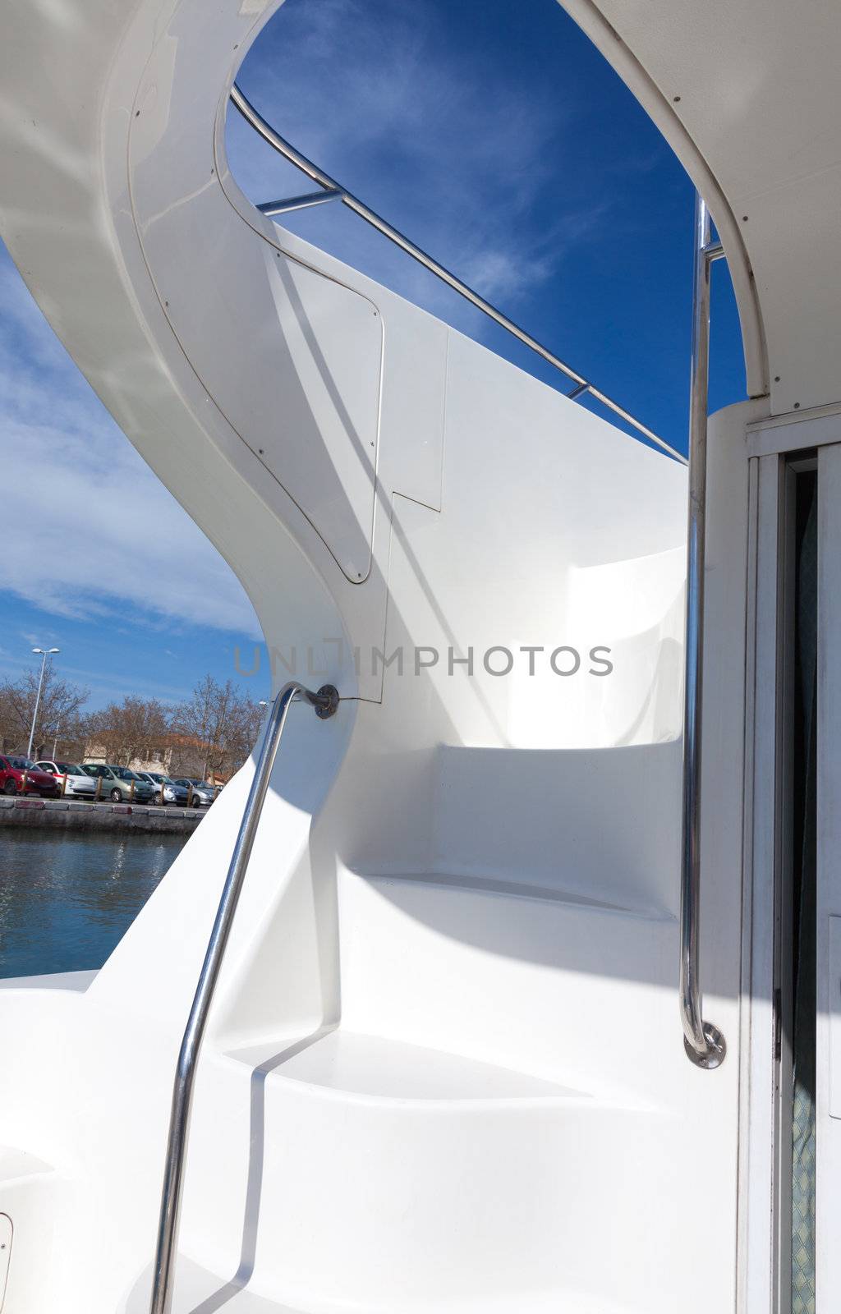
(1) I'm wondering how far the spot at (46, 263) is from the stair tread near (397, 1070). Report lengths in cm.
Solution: Looks like 139.2 centimetres.
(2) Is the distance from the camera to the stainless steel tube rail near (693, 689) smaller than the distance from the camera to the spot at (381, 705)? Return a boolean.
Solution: true
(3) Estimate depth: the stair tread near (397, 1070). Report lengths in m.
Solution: Estimated at 1.576 metres.
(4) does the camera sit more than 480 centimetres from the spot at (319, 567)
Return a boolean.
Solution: false
